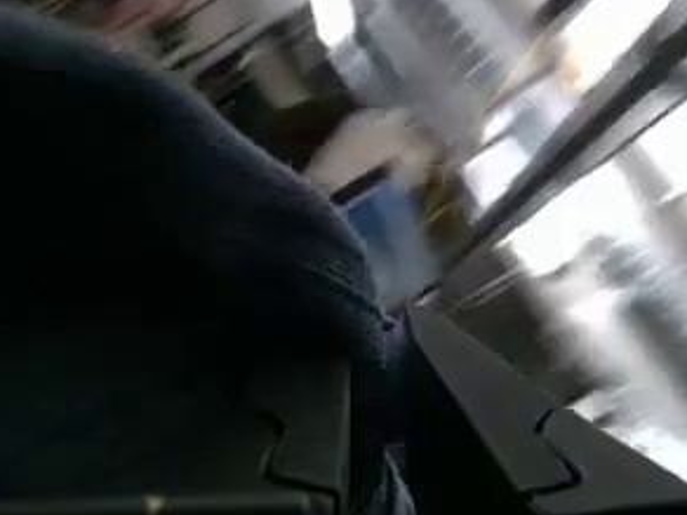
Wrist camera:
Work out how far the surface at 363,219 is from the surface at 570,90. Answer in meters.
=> 3.28
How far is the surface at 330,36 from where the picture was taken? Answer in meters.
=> 5.16
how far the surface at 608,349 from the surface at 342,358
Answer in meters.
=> 5.11
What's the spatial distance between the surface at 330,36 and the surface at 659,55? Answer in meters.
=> 3.49
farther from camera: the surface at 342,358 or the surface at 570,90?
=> surface at 570,90
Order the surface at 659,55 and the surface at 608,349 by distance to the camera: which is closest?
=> surface at 659,55
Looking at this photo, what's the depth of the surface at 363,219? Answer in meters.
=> 1.05
